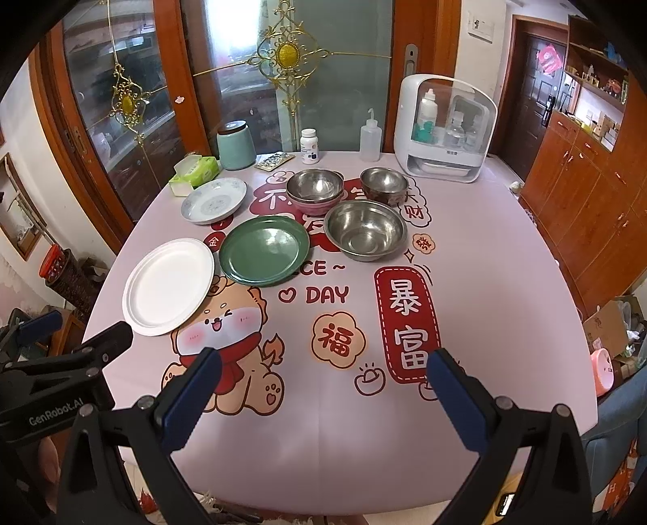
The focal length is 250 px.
how far is it the spot at pixel (357, 247) to the spot at pixel (471, 310)
(in mm) Leave out the unit.
246
Say the depth of the spot at pixel (221, 151). (in mm) Leave out the unit.
625
Between the spot at pixel (471, 310) and the spot at pixel (357, 247), what's closest to the camera?
spot at pixel (471, 310)
